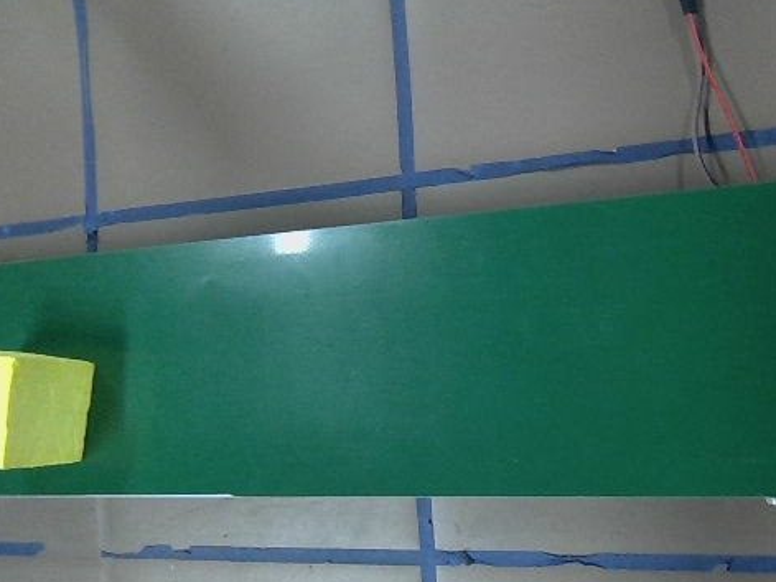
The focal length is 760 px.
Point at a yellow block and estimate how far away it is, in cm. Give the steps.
Pixel: (14, 408)
Edge pixels: (9, 469), (19, 352)
Span in pixels = √((19 − 9)² + (469 − 352)²) = 117 px
Physical span ≈ 6.5 cm
Depth = focal length × physical span / span in pixels = 760 × 6.5 / 117 = 42.2 cm
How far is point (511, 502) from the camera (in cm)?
47.6
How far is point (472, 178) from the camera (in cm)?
47.5
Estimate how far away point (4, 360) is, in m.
0.414
